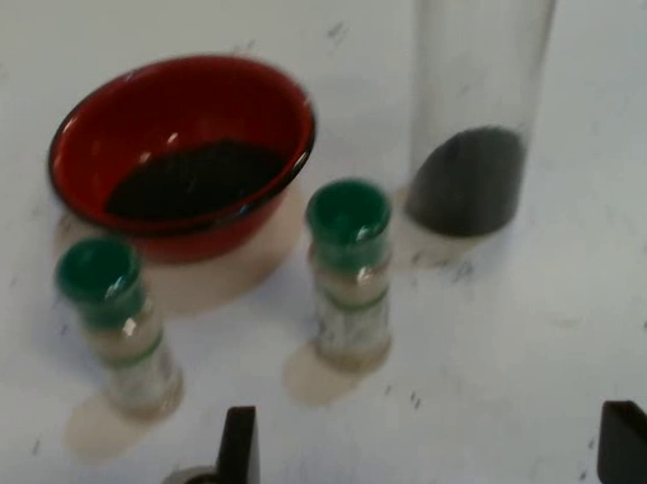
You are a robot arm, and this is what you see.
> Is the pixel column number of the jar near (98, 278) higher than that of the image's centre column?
no
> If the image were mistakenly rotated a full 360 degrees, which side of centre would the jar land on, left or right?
left
